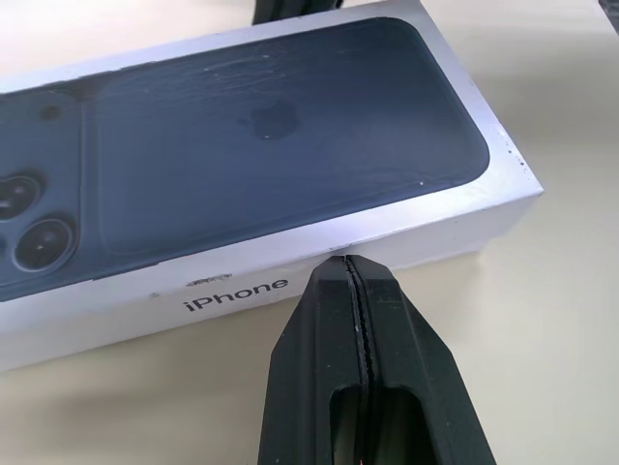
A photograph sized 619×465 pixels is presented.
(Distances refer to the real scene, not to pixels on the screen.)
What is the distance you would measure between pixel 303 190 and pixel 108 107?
0.215 feet

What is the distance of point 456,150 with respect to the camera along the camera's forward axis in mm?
102

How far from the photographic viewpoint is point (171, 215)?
0.314ft

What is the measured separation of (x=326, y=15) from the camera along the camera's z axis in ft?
0.420

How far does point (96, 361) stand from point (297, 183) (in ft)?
0.267

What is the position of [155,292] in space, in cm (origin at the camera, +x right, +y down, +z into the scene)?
(-3.5, 1.3, 8.7)

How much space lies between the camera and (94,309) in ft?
0.286

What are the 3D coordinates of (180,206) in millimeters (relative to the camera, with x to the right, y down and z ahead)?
(-33, -7, 97)

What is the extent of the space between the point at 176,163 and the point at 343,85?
0.053 meters

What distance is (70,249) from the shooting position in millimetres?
93

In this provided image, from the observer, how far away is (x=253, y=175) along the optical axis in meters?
0.100

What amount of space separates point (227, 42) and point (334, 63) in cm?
3.7

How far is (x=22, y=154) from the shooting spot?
0.348 ft

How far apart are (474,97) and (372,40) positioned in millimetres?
37

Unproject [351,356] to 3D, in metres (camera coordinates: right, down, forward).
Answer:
(0.007, 0.020, 0.061)

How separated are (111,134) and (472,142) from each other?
10.1cm

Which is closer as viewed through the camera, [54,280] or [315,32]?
[54,280]

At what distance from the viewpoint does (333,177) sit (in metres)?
0.099

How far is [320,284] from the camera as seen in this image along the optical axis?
2.96 inches
